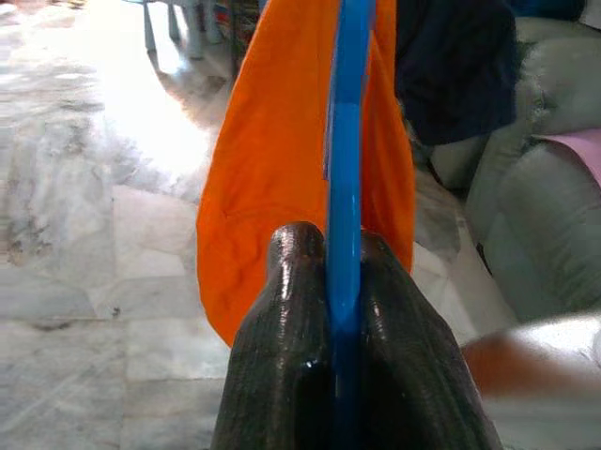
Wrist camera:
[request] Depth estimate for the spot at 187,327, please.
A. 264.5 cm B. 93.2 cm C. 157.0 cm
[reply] B.
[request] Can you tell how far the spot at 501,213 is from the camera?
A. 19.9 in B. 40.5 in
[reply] B.
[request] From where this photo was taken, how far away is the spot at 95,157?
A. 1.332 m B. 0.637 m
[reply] A.
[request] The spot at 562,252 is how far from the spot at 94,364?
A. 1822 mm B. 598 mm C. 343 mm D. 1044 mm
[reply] D.
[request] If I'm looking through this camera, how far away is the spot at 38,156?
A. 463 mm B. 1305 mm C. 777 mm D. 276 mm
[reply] B.
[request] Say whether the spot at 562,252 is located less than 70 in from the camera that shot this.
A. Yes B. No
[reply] A.
